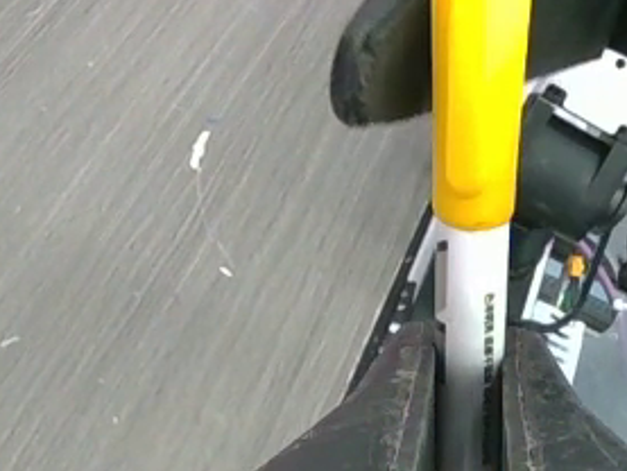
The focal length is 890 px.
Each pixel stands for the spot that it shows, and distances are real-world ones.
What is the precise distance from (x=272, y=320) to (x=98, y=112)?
0.179m

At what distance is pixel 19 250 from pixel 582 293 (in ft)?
1.165

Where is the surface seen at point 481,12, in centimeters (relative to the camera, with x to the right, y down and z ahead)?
(1.9, -2.6, 10.1)

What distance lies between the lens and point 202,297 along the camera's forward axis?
54.8 cm

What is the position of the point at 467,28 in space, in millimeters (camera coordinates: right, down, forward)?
(18, -24, 103)

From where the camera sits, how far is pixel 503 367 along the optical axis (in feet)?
0.403

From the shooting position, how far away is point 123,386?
509 mm

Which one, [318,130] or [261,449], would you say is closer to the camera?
[261,449]

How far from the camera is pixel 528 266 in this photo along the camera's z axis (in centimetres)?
59.1

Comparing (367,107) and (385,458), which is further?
(367,107)

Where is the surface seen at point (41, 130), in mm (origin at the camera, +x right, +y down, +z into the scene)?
(-164, -65, 583)

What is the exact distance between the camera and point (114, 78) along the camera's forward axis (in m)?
0.617

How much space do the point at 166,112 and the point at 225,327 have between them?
16.0 centimetres

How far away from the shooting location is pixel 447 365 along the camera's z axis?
0.418 feet

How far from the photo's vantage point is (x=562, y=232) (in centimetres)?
51.5

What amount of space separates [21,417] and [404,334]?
1.297 feet

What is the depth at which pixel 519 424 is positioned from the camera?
0.097m

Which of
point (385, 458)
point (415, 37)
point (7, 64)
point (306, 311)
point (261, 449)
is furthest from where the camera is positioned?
point (7, 64)

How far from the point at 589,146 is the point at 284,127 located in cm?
22.7

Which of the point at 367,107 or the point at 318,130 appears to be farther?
the point at 318,130

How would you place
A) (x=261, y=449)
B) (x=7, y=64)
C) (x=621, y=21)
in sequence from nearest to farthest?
1. (x=621, y=21)
2. (x=261, y=449)
3. (x=7, y=64)

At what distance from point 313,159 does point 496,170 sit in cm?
51.1

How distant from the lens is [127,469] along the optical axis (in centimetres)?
48.6
